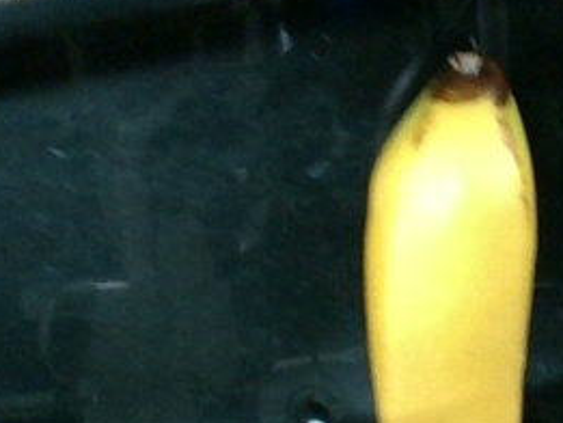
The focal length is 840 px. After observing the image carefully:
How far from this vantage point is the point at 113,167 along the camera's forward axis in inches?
7.84

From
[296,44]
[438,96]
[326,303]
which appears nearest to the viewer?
[438,96]

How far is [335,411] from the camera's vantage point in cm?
21.9

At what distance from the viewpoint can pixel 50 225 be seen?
0.675 ft

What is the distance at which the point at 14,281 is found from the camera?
0.212m

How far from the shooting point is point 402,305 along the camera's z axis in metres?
0.171

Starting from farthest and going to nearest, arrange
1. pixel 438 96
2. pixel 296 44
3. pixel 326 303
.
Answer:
1. pixel 326 303
2. pixel 296 44
3. pixel 438 96

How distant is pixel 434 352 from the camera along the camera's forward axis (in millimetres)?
172

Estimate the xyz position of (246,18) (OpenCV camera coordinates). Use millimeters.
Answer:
(-7, -41, 185)

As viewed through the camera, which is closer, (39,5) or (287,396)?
(39,5)

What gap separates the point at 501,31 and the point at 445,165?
0.128 ft

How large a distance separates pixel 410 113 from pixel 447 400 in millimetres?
61

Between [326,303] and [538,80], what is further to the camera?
[326,303]

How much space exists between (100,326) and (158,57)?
6.9 cm

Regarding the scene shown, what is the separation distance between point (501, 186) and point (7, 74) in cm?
10.9

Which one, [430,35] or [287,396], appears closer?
[430,35]

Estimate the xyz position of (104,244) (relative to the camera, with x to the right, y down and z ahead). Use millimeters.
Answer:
(-41, 8, 206)

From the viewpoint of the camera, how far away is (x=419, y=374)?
0.572ft

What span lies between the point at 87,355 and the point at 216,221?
0.050 metres

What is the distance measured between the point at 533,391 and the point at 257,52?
111mm

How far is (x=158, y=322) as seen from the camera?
8.38 inches

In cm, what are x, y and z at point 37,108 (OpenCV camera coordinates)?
(-5.2, -2.2, 19.6)

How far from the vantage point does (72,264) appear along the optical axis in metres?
0.209
